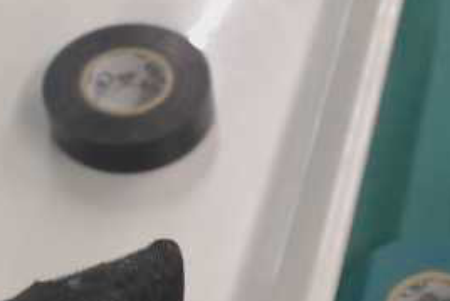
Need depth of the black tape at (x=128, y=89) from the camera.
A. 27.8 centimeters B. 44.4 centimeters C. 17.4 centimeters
B. 44.4 centimeters
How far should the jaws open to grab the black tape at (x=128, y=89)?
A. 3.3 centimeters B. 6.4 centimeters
B. 6.4 centimeters
